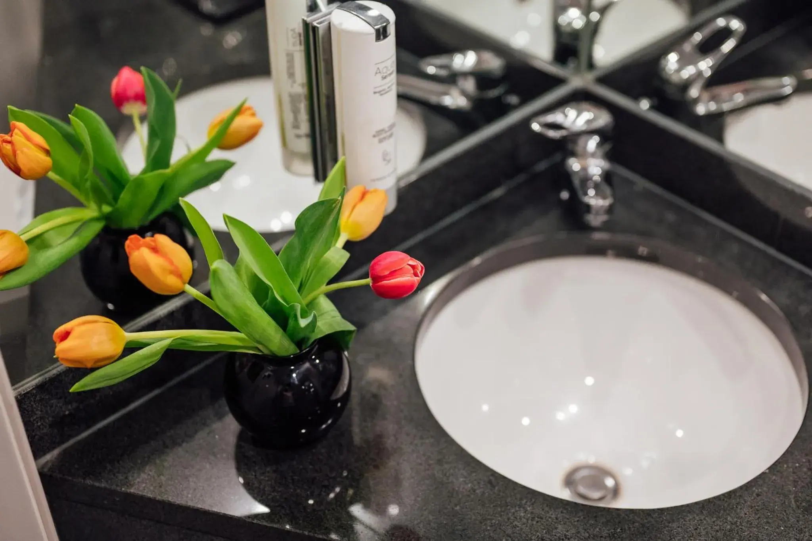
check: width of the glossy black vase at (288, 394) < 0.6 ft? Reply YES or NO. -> YES
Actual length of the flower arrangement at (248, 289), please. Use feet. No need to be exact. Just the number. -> 1
